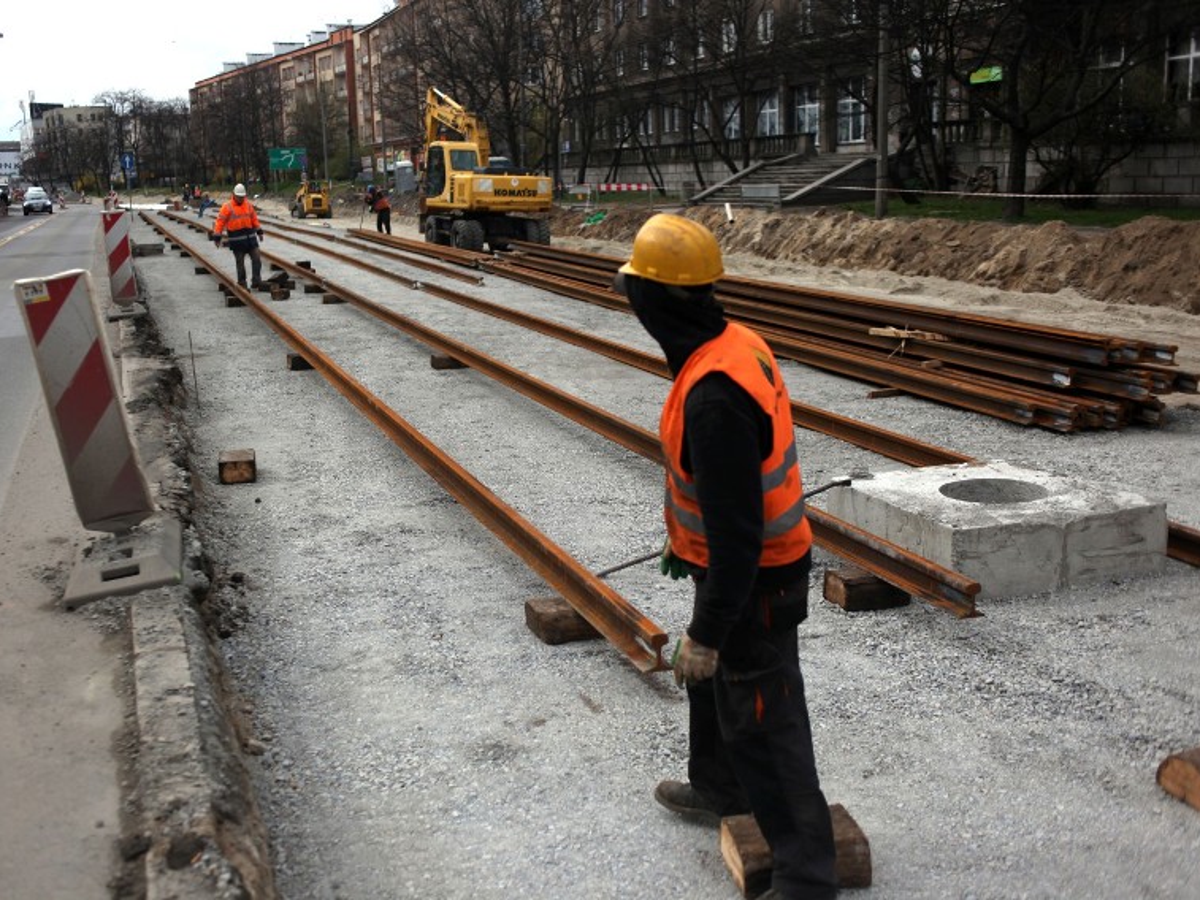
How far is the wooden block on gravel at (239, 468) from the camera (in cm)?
835.2
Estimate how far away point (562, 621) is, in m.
5.34
